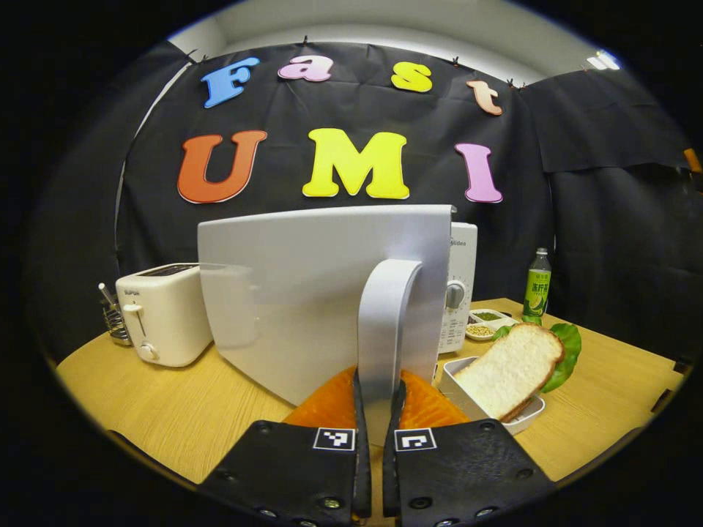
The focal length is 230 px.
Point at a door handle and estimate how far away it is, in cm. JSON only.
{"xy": [383, 329], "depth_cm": 10.2}
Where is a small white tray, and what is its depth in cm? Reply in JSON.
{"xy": [460, 378], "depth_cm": 24.0}
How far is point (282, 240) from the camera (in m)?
0.155
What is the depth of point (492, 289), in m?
0.826
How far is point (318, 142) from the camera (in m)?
0.653
